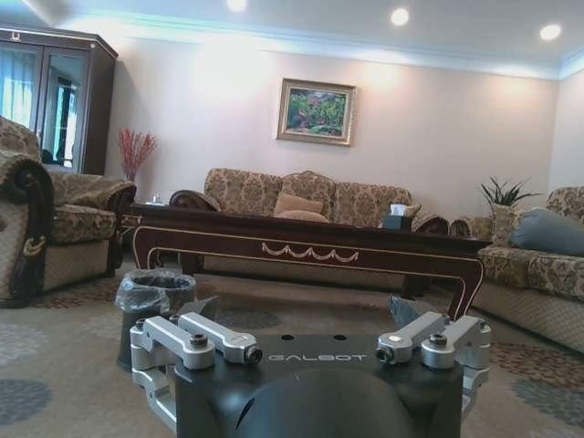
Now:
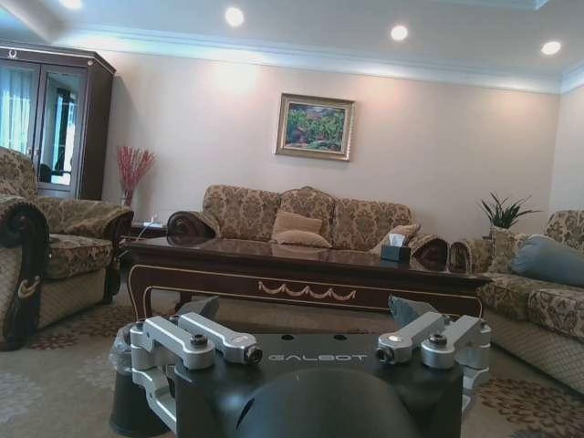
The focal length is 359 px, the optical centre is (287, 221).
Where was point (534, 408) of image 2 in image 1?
[534, 364]
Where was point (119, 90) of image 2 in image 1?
[122, 75]
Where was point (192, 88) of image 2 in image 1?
[193, 73]
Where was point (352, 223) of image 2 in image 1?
[353, 205]
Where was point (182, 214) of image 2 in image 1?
[184, 193]
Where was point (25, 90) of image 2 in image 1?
[27, 73]
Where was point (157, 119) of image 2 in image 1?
[159, 103]
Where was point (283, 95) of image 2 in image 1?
[284, 80]
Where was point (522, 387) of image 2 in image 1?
[522, 349]
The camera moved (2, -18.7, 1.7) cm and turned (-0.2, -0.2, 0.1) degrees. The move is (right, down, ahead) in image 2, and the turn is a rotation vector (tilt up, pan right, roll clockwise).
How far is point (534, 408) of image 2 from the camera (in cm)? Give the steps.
Same point in image 1: (534, 364)
Lens distortion: small
With the camera's turn undone = (534, 364) rotated by (0.2, 0.2, -0.1) degrees = (536, 362)
Shift in y = 362 − 408 = -46 px
Pixels from centre = 362 − 221 = 141 px
Depth = (focal length × move down − pixels from centre × move ahead) ÷ shift = (359 × (-18.7) − 141 × 1.7) ÷ (-46) = (-6713.3 − 239.7) ÷ (-46) = -6953 ÷ (-46) = 151.2 cm
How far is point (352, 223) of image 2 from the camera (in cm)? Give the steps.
Same point in image 1: (353, 205)
Lens distortion: small
With the camera's turn undone = (353, 205) rotated by (0.2, 0.2, -0.1) degrees = (354, 204)
Shift in y = 204 − 223 = -19 px
Pixels from centre = 204 − 221 = -17 px
Depth = (focal length × move down − pixels from centre × move ahead) ÷ shift = (359 × (-18.7) − (-17) × 1.7) ÷ (-19) = (-6713.3 − (-28.9)) ÷ (-19) = -6684.4 ÷ (-19) = 351.8 cm
